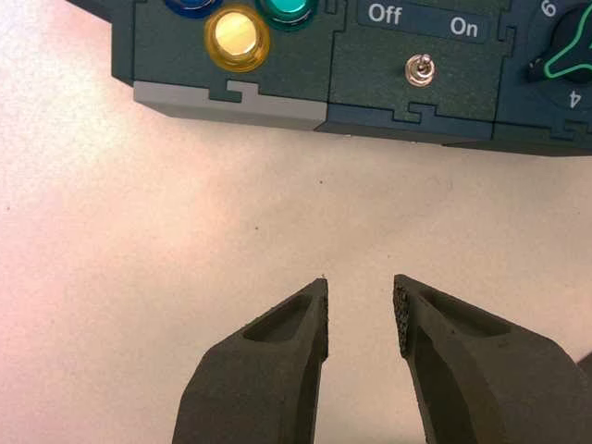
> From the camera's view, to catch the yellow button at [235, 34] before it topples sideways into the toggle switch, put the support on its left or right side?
right
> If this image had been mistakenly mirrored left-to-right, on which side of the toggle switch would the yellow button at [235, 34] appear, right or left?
right
